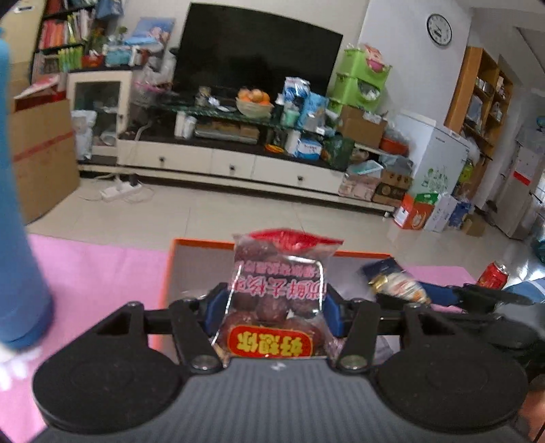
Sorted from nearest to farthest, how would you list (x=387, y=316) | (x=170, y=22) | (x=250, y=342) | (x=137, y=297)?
(x=387, y=316) < (x=250, y=342) < (x=137, y=297) < (x=170, y=22)

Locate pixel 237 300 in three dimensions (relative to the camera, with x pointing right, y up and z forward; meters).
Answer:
(-0.022, -0.038, 0.128)

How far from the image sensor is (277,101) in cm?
141.3

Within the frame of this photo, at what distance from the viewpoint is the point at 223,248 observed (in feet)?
0.90

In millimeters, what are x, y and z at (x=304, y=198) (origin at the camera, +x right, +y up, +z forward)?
(161, 193, 1689)

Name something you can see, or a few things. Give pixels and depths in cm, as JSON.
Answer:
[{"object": "red can", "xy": [492, 274], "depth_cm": 40.3}, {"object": "open orange box", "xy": [177, 245], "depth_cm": 25.5}]

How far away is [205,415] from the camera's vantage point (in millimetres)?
41

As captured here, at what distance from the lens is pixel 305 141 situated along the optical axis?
4.739ft

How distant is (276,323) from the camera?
121 millimetres

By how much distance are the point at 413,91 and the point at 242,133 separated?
5.525 feet

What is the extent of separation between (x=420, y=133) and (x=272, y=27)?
1280 mm

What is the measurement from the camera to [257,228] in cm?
127.2

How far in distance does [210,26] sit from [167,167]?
953 mm

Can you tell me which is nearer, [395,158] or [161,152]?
[161,152]

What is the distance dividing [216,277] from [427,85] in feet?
8.51

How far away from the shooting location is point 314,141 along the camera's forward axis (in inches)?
57.59

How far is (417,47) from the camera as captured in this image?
5.369 ft

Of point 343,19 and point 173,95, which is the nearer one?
point 173,95
